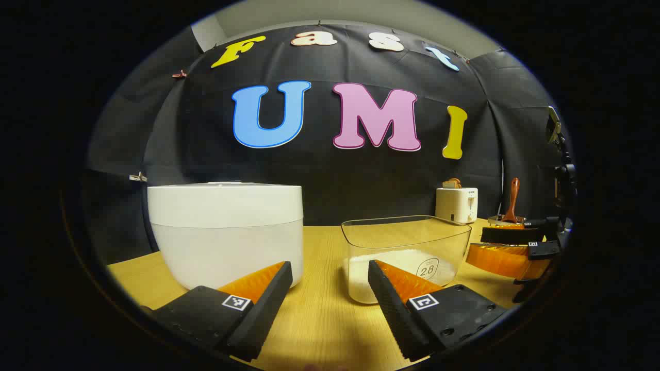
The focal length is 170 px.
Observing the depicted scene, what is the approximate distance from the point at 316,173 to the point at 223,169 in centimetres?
38.3

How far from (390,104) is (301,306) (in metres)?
0.711

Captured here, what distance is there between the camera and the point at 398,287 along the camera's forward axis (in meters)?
0.085

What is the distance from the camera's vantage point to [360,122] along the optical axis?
543 millimetres

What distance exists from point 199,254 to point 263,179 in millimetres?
485

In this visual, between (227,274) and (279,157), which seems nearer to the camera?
(227,274)

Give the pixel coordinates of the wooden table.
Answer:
(319,319)

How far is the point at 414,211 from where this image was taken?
0.651m

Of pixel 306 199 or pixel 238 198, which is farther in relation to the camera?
pixel 306 199

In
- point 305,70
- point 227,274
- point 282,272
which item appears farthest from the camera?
point 305,70

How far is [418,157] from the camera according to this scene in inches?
23.11

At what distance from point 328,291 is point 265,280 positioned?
181mm

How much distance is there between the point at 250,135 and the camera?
1.747 feet

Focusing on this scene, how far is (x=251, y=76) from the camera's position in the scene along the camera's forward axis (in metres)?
0.483

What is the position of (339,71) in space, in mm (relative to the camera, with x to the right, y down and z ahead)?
(41, -539, 502)

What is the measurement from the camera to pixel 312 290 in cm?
22.8

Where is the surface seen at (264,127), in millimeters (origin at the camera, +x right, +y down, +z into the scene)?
(-236, -259, 532)

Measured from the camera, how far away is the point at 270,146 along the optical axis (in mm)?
549
